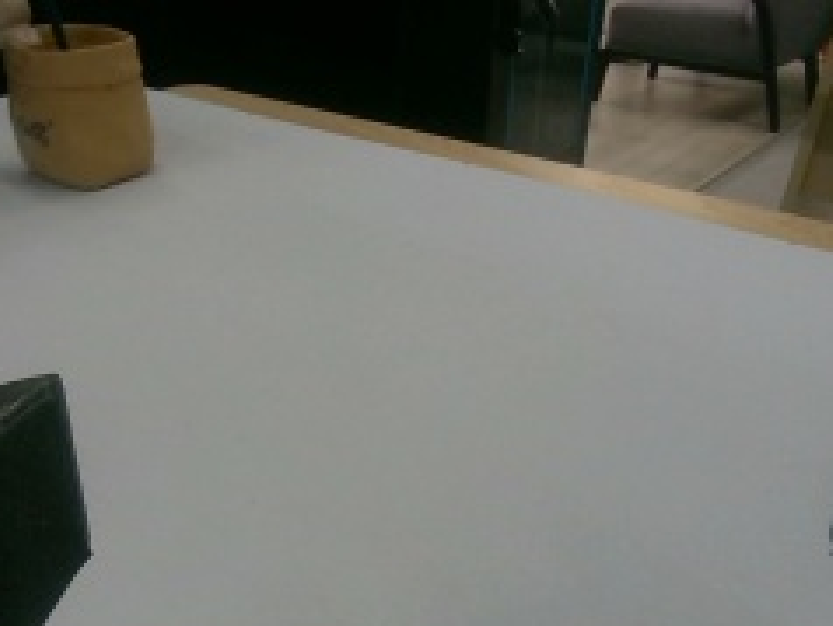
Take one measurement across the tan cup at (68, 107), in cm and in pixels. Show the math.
Real span ~ 7.9 cm
Edge pixels: (12, 119), (145, 93)
Span in pixels = sqrt((145 - 12)**2 + (119 - 93)**2) = 136 px
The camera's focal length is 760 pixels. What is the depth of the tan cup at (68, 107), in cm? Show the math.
Distance = focal length * real span / span in pixels = 760 * 7.9 / 136 = 44.1 cm
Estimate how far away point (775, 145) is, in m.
2.923
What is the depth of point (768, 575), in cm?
20.8
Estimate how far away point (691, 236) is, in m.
0.399
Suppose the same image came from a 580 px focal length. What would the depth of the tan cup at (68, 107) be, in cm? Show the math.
Distance = focal length * real span / span in pixels = 580 * 7.9 / 136 = 33.7 cm
